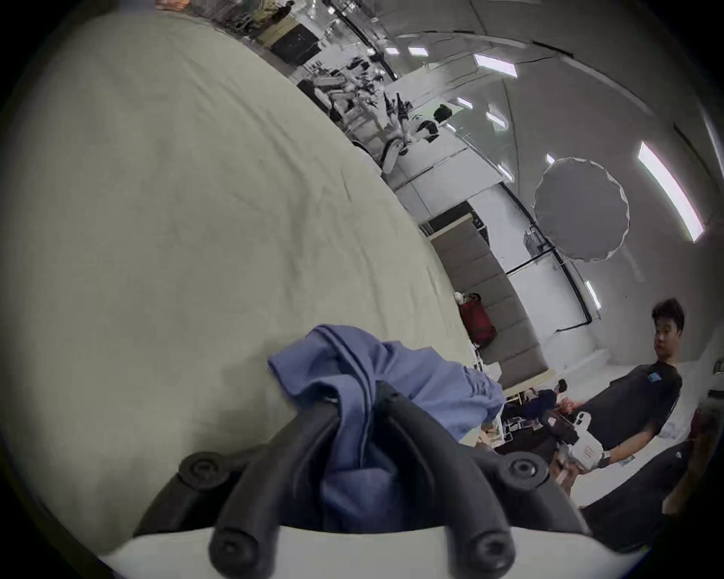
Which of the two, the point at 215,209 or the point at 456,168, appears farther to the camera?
the point at 456,168

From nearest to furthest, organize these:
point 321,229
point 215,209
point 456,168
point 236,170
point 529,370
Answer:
point 215,209 → point 236,170 → point 321,229 → point 529,370 → point 456,168

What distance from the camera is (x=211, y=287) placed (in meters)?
0.082

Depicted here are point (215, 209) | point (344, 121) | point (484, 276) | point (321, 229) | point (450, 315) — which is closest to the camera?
point (215, 209)

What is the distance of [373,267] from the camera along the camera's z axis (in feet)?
0.887

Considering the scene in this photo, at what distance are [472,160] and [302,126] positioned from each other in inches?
135.26

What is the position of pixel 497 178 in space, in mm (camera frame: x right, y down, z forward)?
(1888, -1564, 2341)

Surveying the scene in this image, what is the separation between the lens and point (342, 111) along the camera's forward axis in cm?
352.4

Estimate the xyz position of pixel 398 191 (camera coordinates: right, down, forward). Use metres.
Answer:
(0.619, -1.682, 3.355)

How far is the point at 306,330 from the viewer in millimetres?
119

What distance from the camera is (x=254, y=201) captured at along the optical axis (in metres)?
0.131

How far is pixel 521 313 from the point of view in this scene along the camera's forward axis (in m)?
0.986

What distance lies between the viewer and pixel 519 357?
3.012 feet

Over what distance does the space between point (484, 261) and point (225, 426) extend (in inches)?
56.73

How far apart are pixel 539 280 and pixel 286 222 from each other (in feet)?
23.343

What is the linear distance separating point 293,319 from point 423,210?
320.2 cm

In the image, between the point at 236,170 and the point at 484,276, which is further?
the point at 484,276

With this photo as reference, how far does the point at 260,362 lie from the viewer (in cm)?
8.9

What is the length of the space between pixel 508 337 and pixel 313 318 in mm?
1223

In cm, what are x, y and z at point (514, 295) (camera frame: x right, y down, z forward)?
(88.5, 3.1, 104.2)

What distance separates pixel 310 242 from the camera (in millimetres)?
170

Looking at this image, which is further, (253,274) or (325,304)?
(325,304)

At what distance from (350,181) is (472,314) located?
3.104 feet
